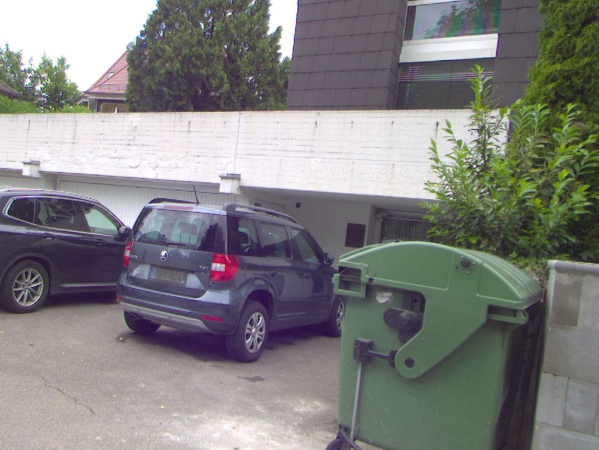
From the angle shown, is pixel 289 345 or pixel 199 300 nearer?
pixel 199 300

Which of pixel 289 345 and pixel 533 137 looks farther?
pixel 289 345

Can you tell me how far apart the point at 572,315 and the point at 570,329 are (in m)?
0.08

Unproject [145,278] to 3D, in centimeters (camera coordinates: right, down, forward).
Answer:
(-175, 58, 591)

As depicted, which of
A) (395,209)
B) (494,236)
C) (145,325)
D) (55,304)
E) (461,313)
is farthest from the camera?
(395,209)

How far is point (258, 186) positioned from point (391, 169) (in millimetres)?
2334

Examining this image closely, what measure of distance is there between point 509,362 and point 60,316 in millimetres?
5854

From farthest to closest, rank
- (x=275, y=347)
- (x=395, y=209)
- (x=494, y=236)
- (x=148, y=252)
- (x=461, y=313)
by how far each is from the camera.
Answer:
1. (x=395, y=209)
2. (x=275, y=347)
3. (x=148, y=252)
4. (x=494, y=236)
5. (x=461, y=313)

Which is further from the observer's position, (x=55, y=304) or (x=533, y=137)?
(x=55, y=304)

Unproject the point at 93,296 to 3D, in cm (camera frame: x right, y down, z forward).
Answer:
(-361, 120, 901)

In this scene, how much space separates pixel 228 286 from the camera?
5521 millimetres

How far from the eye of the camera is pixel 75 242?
294 inches

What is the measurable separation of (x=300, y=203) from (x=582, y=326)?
29.8 feet

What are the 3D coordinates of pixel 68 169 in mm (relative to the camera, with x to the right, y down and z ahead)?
(-5197, -1208, 11555)

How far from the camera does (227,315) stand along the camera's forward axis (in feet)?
18.0

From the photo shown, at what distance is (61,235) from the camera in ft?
23.8

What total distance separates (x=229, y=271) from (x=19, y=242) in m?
3.09

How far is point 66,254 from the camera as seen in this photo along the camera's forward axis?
729 centimetres

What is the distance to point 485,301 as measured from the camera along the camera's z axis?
3001 mm

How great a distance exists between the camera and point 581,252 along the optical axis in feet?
15.6

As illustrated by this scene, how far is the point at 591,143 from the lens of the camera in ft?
14.6

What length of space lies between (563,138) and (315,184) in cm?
500

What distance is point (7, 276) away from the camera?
6.46 metres
